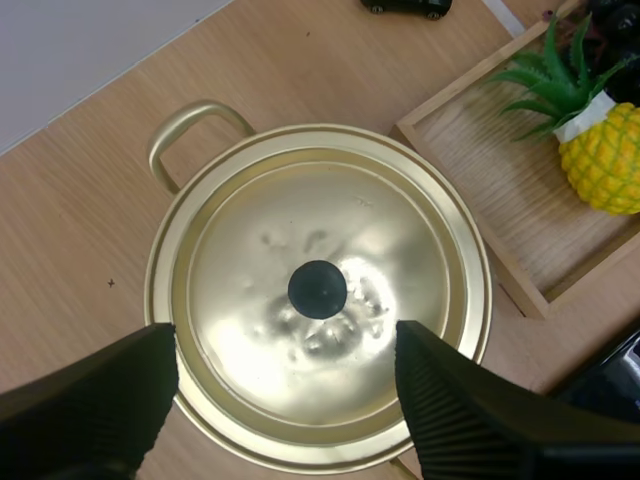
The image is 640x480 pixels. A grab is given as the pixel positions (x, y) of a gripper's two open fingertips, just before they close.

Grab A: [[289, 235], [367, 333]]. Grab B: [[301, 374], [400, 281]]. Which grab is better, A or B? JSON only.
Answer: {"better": "A", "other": "slips"}

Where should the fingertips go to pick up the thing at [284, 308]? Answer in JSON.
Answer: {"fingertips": [[303, 243], [319, 341]]}

